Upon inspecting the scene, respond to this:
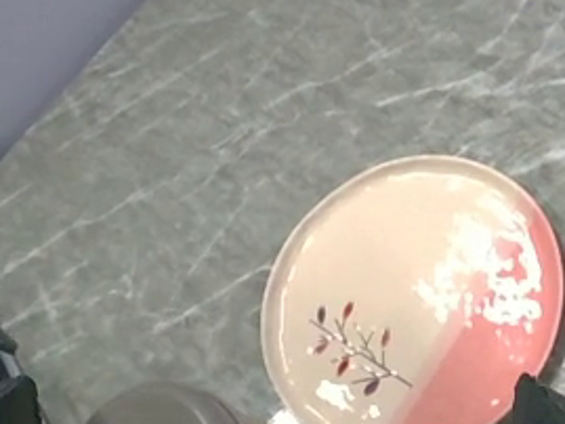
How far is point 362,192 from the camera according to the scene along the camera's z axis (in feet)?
1.954

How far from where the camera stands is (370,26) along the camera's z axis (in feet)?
2.211

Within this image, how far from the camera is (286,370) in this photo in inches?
22.17

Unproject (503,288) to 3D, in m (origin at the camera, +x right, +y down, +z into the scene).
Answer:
(0.137, 0.048, 0.510)

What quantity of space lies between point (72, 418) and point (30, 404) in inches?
21.13

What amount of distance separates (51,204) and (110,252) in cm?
10.4

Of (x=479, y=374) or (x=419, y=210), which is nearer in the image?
(x=479, y=374)

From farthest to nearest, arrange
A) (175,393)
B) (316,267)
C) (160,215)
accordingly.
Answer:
1. (160,215)
2. (316,267)
3. (175,393)

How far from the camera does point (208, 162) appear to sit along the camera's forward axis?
700 mm

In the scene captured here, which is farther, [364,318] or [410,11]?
[410,11]

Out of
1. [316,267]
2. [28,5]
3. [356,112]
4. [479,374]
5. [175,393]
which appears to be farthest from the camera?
[28,5]

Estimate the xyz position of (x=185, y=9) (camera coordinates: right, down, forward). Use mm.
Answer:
(-90, -189, 802)

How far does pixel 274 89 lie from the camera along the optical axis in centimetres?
69.6

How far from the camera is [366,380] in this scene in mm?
529

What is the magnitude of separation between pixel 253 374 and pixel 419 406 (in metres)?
0.134

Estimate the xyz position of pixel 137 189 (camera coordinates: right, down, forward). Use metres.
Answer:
(-0.126, -0.018, 0.728)

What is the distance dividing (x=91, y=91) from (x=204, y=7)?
0.456 feet

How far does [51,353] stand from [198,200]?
0.181 m

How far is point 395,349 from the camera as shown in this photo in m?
0.530

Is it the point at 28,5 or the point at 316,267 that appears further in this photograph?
the point at 28,5

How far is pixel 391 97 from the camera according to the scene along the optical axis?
2.070 ft

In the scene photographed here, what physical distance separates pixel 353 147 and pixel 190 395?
280mm

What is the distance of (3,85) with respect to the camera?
2.789 ft
